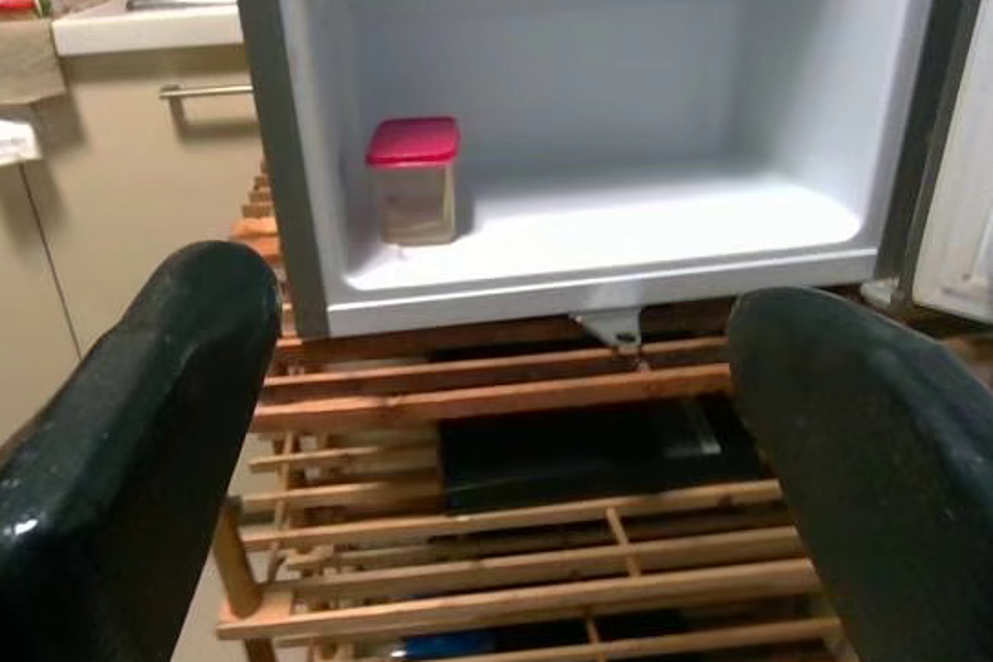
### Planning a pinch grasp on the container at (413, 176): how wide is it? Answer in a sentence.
A grasp on the container at (413, 176) requires a jaw opening of about 0.054 m.

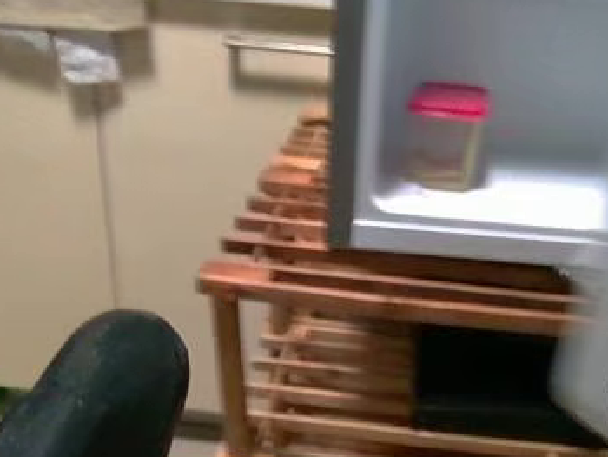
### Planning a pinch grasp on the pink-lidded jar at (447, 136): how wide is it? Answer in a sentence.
A grasp on the pink-lidded jar at (447, 136) requires a jaw opening of about 0.060 m.

